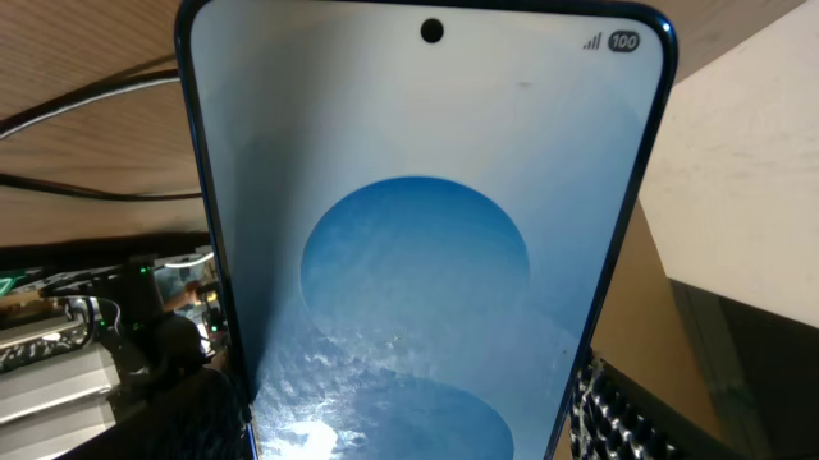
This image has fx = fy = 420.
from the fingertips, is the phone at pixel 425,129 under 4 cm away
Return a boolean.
false
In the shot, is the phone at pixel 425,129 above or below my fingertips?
above
